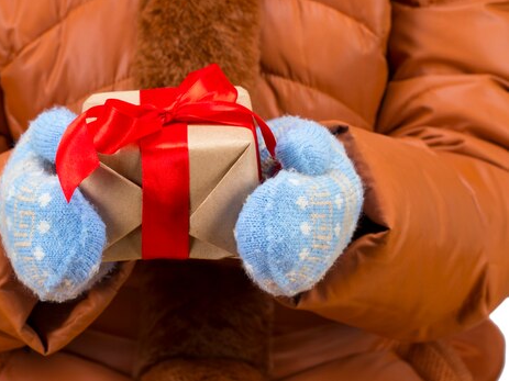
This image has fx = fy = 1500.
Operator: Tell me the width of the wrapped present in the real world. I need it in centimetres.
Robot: 12
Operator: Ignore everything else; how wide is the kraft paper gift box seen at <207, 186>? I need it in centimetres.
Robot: 12
